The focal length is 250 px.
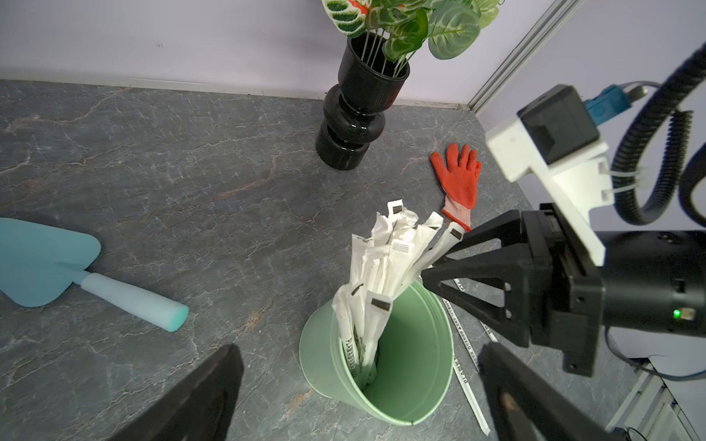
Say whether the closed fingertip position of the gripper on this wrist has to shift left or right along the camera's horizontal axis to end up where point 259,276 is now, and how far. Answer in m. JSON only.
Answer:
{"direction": "left", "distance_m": 0.126}

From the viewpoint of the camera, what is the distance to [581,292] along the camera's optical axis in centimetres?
12.9

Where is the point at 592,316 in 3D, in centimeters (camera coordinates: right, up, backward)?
(12.5, -4.9, -13.1)

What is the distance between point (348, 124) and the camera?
0.362 meters

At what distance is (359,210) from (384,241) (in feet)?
0.846

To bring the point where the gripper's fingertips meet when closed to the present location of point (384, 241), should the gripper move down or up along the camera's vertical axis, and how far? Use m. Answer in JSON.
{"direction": "up", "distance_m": 0.035}

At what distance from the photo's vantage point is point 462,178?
0.556m

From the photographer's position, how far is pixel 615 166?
0.128 meters

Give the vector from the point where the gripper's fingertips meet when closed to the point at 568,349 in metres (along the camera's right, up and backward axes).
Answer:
(0.123, -0.022, -0.049)

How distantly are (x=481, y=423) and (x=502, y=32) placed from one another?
2.440ft

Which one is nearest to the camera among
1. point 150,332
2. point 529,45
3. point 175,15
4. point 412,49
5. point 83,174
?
point 412,49

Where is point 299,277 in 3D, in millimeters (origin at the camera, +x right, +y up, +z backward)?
(-78, -77, -342)

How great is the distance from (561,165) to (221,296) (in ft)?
1.106

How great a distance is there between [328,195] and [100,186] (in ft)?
0.953

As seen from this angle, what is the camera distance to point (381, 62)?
312mm

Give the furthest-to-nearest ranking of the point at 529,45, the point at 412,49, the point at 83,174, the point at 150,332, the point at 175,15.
the point at 529,45, the point at 175,15, the point at 83,174, the point at 150,332, the point at 412,49

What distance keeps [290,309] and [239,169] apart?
0.212m

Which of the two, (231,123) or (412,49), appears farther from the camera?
(231,123)

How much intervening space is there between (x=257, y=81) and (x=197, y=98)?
0.112m

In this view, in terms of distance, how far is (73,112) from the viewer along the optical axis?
0.327 m

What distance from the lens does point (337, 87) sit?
1.240 ft

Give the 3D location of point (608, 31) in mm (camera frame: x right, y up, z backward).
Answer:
(531, 368, -520)

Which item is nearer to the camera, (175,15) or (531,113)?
(531,113)

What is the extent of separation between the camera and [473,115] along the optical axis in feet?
2.398

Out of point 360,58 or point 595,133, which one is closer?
point 595,133

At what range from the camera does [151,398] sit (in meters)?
0.240

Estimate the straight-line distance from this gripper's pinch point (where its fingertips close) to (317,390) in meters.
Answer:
0.238
